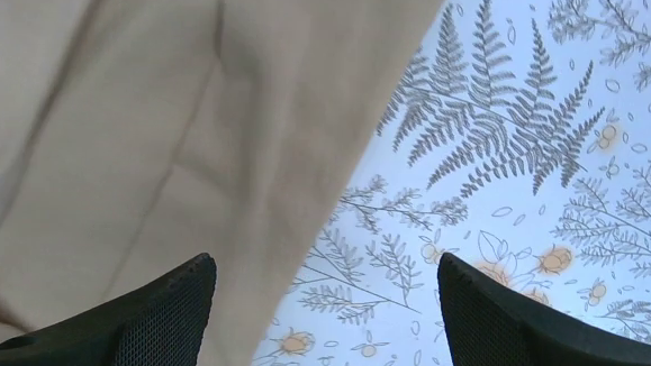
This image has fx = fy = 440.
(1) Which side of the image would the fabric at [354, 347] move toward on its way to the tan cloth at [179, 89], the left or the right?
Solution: left
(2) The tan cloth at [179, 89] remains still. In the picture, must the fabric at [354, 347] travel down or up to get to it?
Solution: up
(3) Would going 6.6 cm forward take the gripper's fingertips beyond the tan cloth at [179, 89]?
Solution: no
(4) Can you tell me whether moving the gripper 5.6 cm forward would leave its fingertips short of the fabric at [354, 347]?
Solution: no
